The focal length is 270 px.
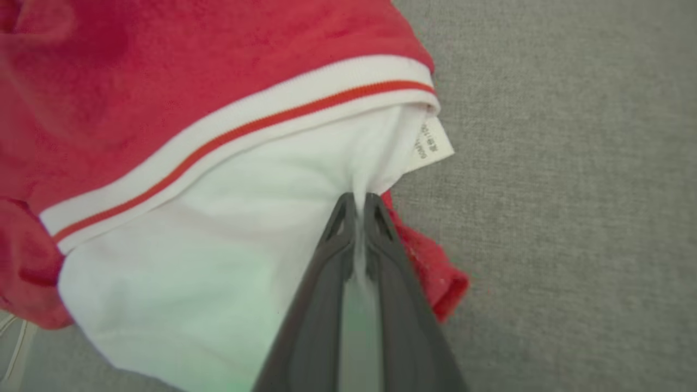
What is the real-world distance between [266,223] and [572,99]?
120 mm

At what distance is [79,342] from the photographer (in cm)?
10.9

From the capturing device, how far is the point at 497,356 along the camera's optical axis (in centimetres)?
7.6

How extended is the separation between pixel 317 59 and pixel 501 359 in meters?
0.11

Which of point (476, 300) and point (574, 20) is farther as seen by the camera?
point (574, 20)

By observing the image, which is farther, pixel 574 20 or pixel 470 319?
pixel 574 20

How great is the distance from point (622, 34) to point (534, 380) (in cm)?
13.6

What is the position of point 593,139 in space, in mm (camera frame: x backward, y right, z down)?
(-88, 85, -17)

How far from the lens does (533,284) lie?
7.9 centimetres

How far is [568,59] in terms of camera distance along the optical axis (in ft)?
0.33

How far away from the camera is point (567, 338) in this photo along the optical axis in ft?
0.24

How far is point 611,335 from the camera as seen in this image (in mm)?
72

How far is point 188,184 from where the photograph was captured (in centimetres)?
9.3

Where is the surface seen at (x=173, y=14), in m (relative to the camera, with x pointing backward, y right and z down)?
(-0.090, -0.060, -0.061)

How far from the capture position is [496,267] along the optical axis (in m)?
0.08

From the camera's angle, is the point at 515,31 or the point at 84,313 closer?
the point at 84,313

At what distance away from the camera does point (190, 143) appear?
0.09 meters

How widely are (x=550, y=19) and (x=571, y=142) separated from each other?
61 millimetres

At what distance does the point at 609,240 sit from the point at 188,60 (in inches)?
5.99

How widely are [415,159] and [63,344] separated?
0.17 m

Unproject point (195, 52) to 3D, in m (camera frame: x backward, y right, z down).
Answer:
(-0.093, -0.054, -0.048)
